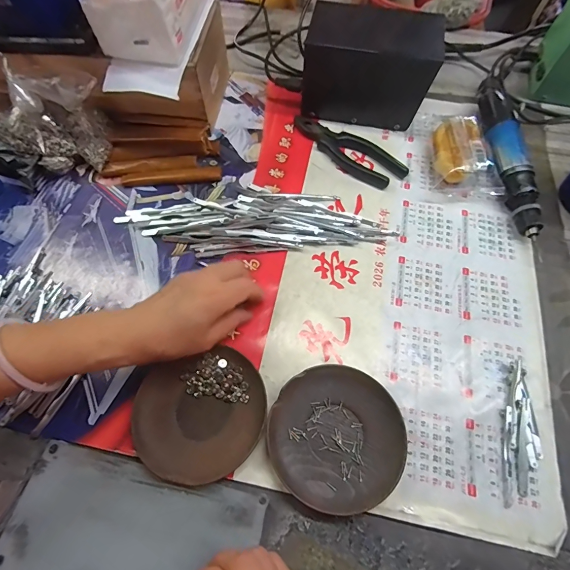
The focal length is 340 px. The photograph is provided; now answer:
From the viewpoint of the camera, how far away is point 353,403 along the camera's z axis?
321mm

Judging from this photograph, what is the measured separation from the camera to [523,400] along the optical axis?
1.056 ft

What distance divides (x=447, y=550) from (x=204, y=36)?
1.891 feet

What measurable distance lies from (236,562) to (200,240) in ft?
0.98

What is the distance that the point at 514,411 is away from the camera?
1.043 feet

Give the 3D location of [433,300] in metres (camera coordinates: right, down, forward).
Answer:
(0.162, 0.017, 0.376)

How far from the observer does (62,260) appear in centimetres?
39.7

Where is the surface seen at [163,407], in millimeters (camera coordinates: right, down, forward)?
(-111, 112, 314)

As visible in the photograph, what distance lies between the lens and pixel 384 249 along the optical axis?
1.326 feet

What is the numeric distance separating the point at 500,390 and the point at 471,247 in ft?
0.54

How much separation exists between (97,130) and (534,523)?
0.61m

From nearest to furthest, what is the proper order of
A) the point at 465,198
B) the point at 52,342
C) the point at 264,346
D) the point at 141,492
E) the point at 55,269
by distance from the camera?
1. the point at 52,342
2. the point at 141,492
3. the point at 264,346
4. the point at 55,269
5. the point at 465,198

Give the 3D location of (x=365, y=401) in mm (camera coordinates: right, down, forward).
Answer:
(75, 109, 320)

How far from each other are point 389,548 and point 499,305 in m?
0.26

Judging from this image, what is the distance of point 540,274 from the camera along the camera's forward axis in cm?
39.1

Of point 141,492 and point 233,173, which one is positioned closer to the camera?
point 141,492

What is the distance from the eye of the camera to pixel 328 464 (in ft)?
0.98

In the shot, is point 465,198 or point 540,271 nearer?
point 540,271

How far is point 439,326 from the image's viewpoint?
1.190 ft

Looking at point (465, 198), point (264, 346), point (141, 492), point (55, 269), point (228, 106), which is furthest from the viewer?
point (228, 106)

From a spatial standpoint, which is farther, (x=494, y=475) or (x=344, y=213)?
(x=344, y=213)

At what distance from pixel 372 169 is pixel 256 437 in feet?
1.17

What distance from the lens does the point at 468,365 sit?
0.34m
